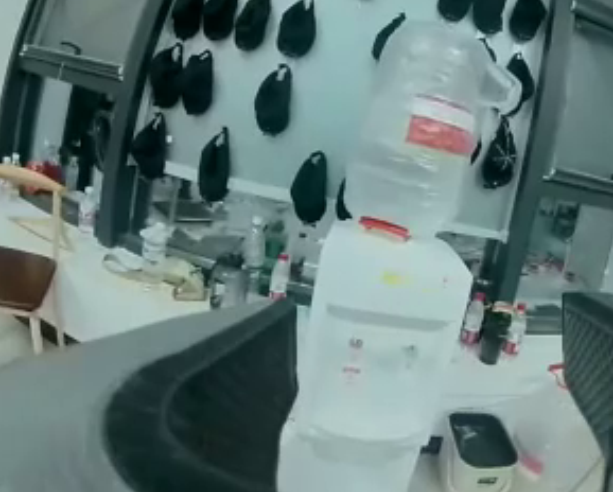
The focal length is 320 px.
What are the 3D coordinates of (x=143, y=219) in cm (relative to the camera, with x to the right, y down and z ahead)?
(-77.4, -9.3, 159.6)

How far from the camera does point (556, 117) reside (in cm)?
93.8

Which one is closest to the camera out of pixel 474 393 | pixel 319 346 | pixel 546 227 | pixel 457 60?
pixel 457 60

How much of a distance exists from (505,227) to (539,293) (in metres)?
0.488

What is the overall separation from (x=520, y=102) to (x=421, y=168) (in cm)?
85.5

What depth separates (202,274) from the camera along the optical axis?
127.8cm

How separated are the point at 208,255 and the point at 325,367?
0.989 m

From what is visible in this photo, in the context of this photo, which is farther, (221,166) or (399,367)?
(221,166)

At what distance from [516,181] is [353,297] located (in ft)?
3.081

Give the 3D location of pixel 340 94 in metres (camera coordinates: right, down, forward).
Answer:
(0.106, -0.585, 1.184)

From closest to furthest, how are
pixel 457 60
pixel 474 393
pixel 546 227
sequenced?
pixel 457 60 → pixel 474 393 → pixel 546 227

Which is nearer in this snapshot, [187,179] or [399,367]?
[399,367]

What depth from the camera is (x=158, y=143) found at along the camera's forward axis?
1391mm

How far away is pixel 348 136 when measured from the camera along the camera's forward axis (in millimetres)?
1222

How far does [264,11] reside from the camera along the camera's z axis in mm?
1139

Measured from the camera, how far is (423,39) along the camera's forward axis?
51.2 cm

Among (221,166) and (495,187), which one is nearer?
(495,187)

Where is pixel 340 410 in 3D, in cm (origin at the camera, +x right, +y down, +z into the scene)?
(5.7, 37.6, 75.5)

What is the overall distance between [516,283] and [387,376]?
78.5cm

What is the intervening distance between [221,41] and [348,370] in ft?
4.273

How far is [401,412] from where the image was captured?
2.392 feet

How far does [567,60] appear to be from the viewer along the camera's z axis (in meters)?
0.857

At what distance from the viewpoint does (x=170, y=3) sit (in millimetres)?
1209
